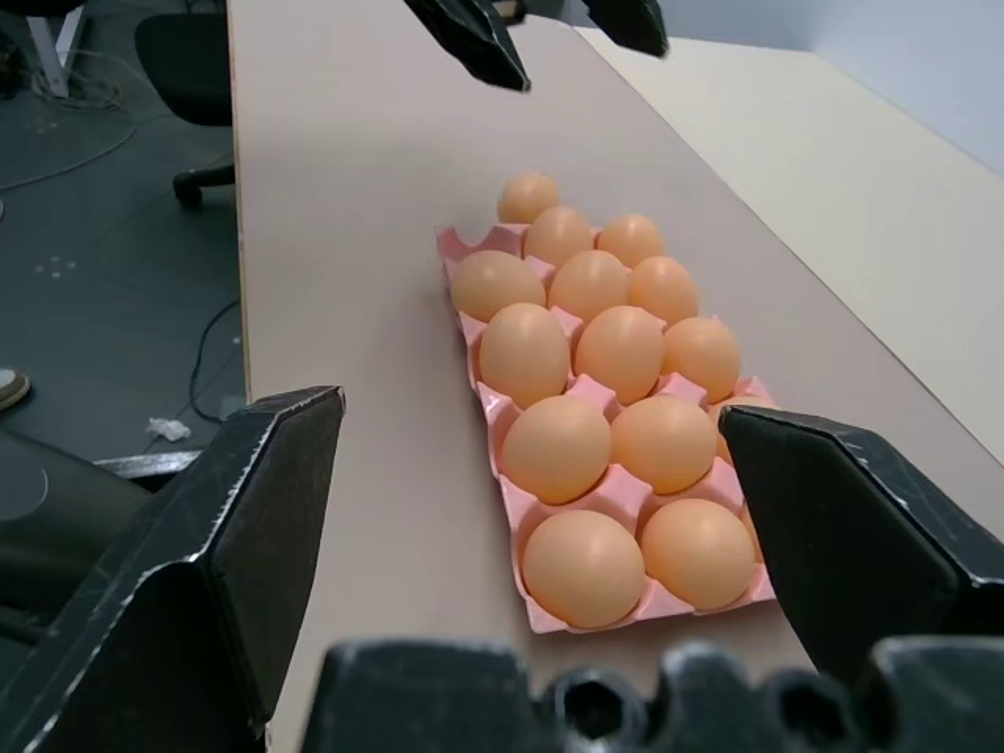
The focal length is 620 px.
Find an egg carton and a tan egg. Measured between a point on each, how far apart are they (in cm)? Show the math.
Egg carton: pixel (622, 494), depth: about 22.7 cm
Tan egg: pixel (664, 435), depth: about 23.7 cm
Offset in the image plane: about 2.8 cm
Depth offset = 23.7 - 22.7 = 1.0 cm
Straight-line distance = sqrt(offset in the image plane^2 + depth offset^2) = sqrt(2.8^2 + 1.0^2) = 3.0 cm
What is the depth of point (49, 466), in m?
0.366
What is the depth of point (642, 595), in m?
0.204
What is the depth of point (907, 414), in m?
0.338
